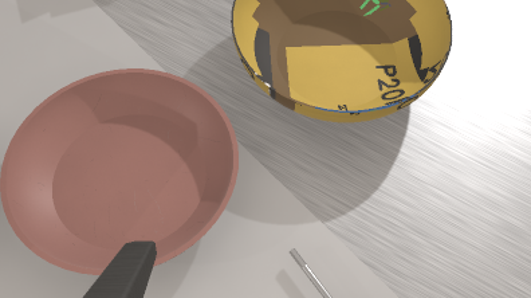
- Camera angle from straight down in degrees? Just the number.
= 29
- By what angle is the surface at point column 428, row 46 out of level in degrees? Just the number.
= 51
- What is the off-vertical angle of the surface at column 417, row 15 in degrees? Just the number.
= 38
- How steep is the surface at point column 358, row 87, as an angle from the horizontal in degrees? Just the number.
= 0
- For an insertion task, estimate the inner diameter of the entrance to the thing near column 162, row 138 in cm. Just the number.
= 11
